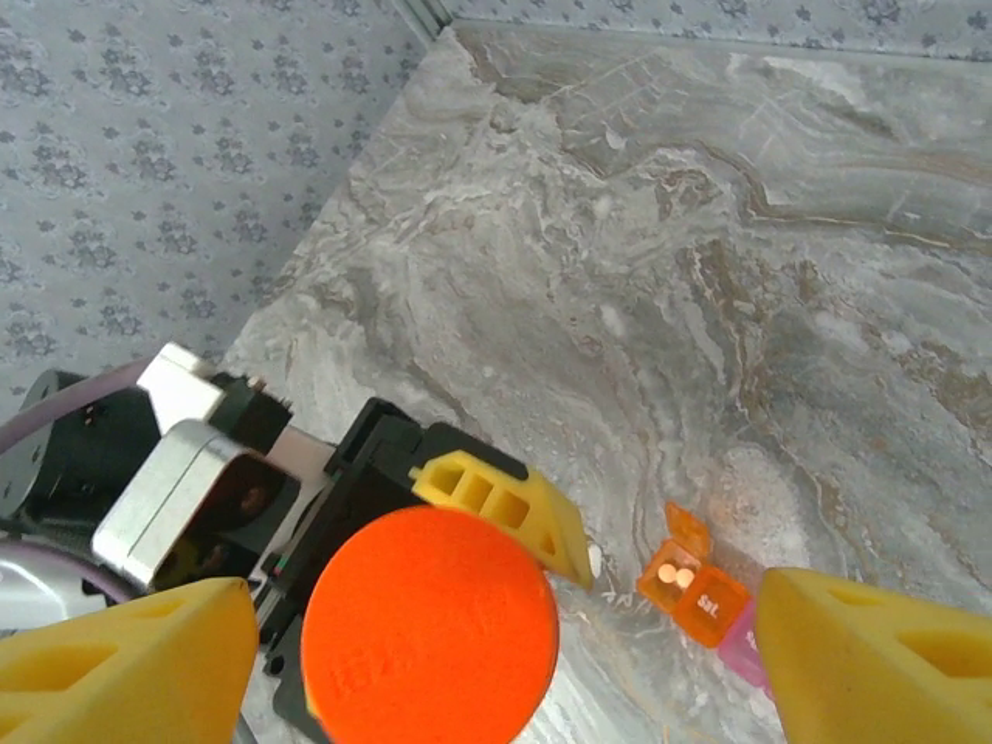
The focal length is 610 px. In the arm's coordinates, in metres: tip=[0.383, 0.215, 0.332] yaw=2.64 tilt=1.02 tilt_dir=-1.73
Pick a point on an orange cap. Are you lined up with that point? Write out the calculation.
Orange cap: pixel (428, 644)
Going straight down, the gripper lands at: (571, 616)
Error right in the picture ≈ -0.025 m
Error up in the picture ≈ -0.004 m
Picture right, in the arm's axes = (cos(yaw), sin(yaw)) = (cos(2.64), sin(2.64)) = (-0.877, 0.481)
Picture up, in the arm's axes = (-sin(yaw), cos(yaw)) = (-0.481, -0.877)
Move = error right × picture right + error up × picture up = -0.025 × (-0.877, 0.481) + (-0.004) × (-0.481, -0.877) = (0.024, -0.009) m
New position = tip + move = (0.383, 0.215) + (0.024, -0.009) = (0.407, 0.206) m
Length of the move = √(0.024² + (-0.009)²) = 0.026 m
Lined up (within 0.02 m)? 0.026 ≥ 0.02, so no
